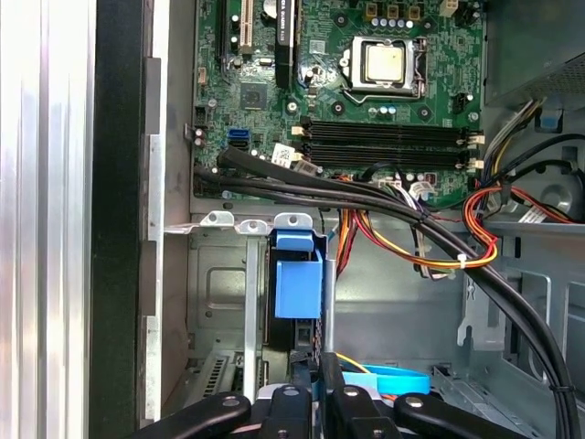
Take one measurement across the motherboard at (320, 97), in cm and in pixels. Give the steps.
Actual span ≈ 24.5 cm
Opposite edges: (195, 93), (480, 104)
Span in pixels = √((480 − 195)² + (104 − 93)²) = 285 px
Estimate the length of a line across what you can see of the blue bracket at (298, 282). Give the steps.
Actual span ≈ 4.0 cm
Opposite edges: (298, 318), (300, 231)
Span in pixels = √((300 − 298)² + (318 − 231)²) = 87 px
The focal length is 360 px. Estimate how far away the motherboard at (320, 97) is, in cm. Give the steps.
Depth = focal length × actual span / span in pixels = 360 × 24.5 / 285 = 30.9 cm
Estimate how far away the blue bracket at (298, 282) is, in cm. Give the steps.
Depth = focal length × actual span / span in pixels = 360 × 4.0 / 87 = 16.6 cm
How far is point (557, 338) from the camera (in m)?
0.220
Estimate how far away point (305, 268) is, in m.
0.163
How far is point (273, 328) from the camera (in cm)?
16.9
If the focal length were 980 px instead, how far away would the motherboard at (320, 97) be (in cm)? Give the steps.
Depth = focal length × actual span / span in pixels = 980 × 24.5 / 285 = 84.2 cm
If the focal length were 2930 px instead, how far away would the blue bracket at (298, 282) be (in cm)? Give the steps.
Depth = focal length × actual span / span in pixels = 2930 × 4.0 / 87 = 134.7 cm
